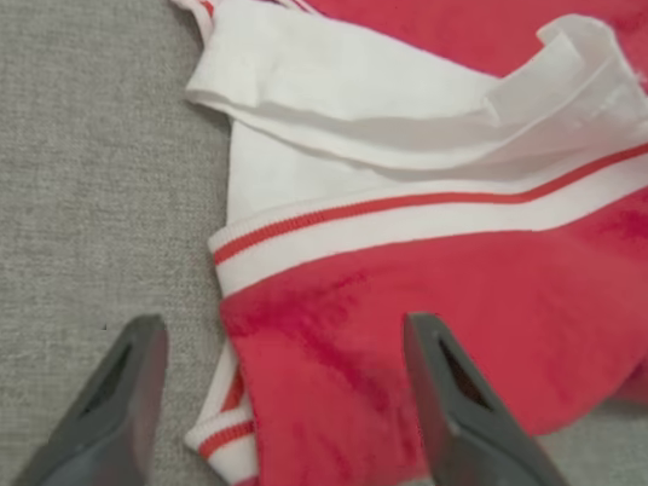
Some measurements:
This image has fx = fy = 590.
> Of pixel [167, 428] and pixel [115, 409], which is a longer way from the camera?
pixel [167, 428]
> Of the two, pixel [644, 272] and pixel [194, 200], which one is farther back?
pixel [644, 272]
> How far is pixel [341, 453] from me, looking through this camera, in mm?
114
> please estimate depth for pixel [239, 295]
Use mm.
128
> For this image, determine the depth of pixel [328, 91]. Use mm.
162
